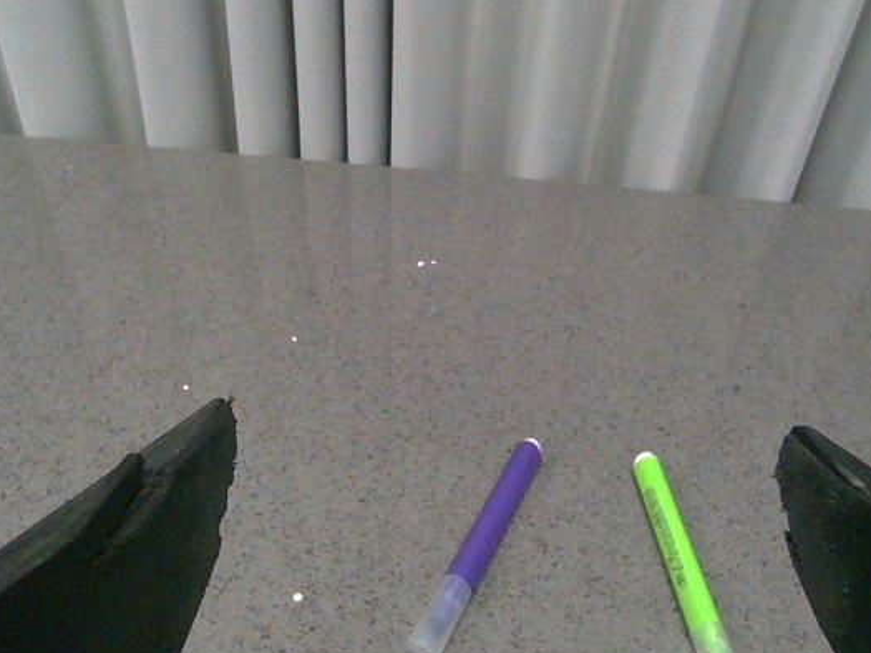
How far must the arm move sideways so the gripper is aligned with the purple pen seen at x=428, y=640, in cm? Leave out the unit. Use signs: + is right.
-1.5
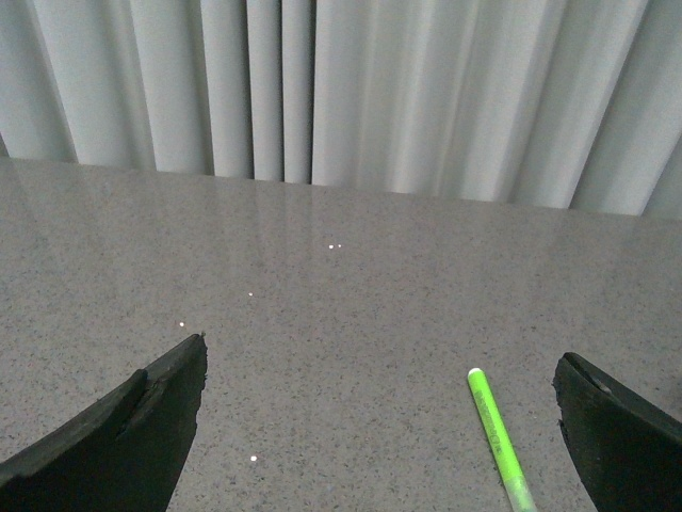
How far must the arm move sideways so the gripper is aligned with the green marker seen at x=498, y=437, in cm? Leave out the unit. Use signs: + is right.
11.1
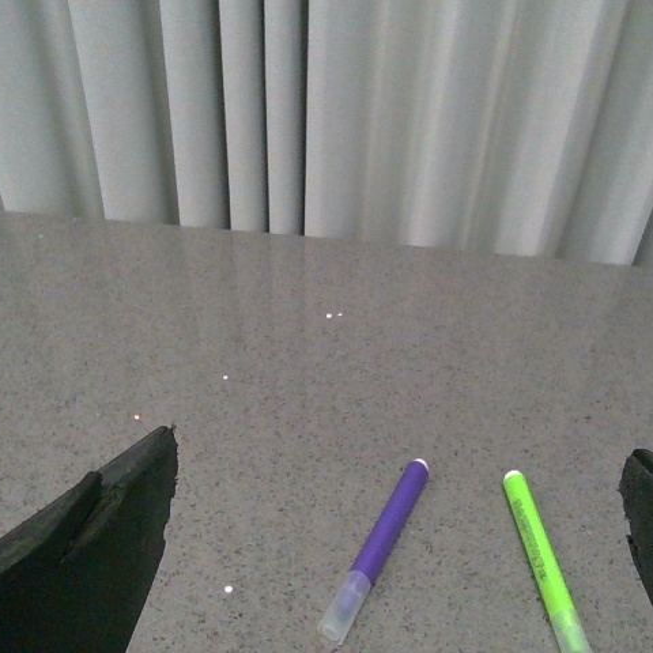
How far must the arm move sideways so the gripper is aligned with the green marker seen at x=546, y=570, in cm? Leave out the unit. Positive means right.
10.7
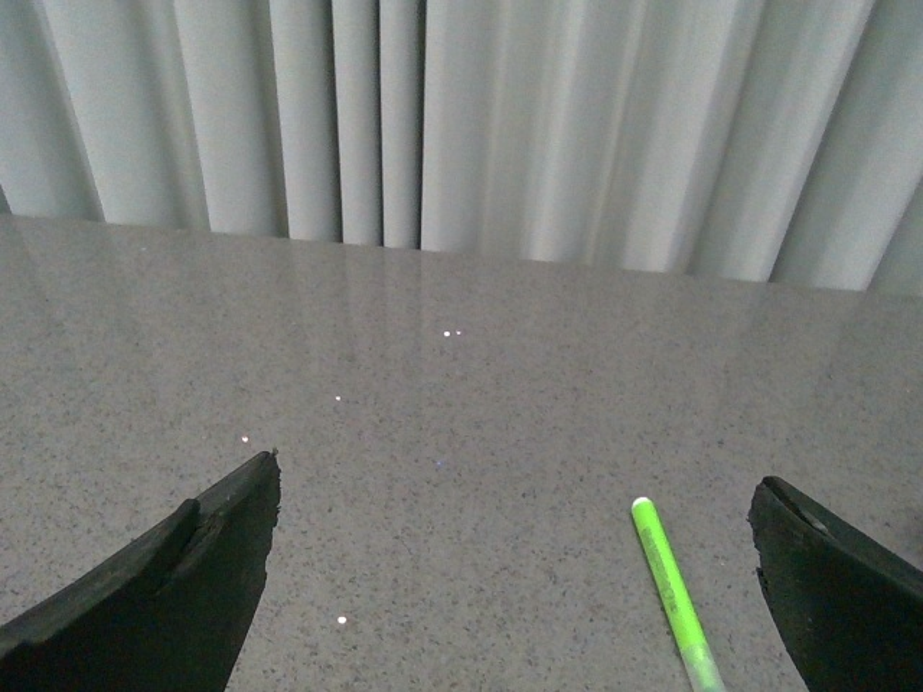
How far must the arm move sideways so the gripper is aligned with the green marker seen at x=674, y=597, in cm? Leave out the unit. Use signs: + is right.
11.0
